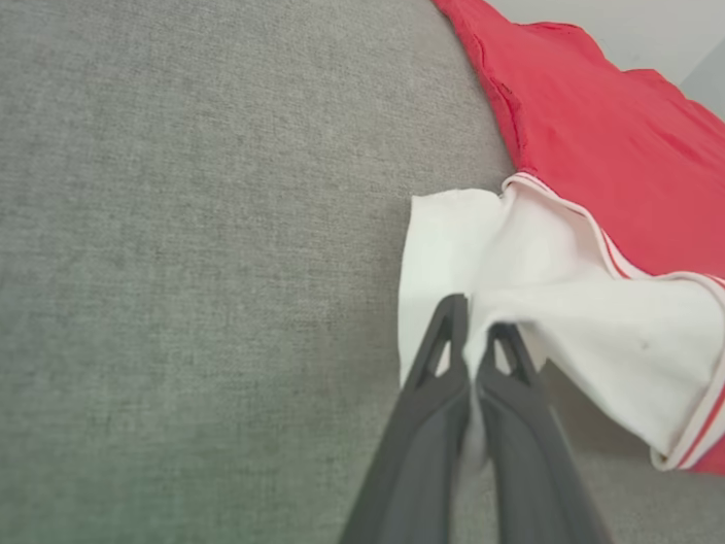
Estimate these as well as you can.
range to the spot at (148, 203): 162 millimetres.
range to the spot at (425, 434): 70 millimetres.
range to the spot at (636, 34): 576 millimetres.
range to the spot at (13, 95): 168 millimetres.
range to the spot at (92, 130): 169 millimetres.
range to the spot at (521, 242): 178 millimetres.
